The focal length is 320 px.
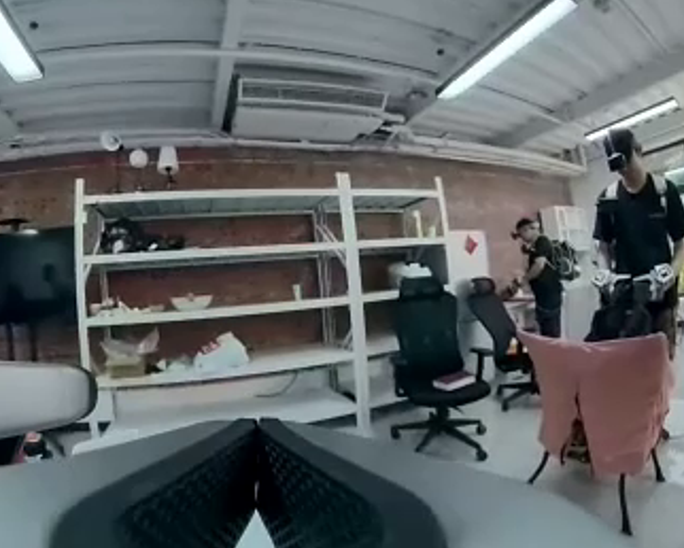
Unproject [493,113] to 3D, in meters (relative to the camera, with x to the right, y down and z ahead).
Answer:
(1.824, -1.813, 3.505)

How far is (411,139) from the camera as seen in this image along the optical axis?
316.2 cm

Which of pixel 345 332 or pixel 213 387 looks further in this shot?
pixel 345 332

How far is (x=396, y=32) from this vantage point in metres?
2.06

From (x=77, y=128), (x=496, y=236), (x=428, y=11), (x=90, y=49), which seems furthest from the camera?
(x=496, y=236)

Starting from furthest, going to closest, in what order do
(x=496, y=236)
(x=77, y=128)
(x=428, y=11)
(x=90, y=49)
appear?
1. (x=496, y=236)
2. (x=77, y=128)
3. (x=428, y=11)
4. (x=90, y=49)

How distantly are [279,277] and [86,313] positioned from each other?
1603 mm

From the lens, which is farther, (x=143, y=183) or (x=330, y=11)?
(x=143, y=183)

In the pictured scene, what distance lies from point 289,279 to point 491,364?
211.6cm

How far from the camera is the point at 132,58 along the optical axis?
1688 millimetres

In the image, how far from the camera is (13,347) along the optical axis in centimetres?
163.8

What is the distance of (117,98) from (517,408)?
13.650ft

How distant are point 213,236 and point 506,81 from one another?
10.354 ft

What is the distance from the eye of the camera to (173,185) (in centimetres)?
222.1

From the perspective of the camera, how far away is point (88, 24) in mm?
1248

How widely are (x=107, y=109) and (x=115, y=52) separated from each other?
41.66 inches

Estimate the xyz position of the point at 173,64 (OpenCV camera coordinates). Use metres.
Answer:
(-1.173, -1.579, 1.896)

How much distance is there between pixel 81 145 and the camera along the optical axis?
207.2cm

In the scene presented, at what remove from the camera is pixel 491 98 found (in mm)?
3142

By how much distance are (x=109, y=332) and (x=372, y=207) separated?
2.57 meters

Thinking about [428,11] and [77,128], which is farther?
[77,128]

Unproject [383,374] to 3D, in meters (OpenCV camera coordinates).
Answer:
(0.420, 0.972, 3.116)

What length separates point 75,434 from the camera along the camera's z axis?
1921 mm
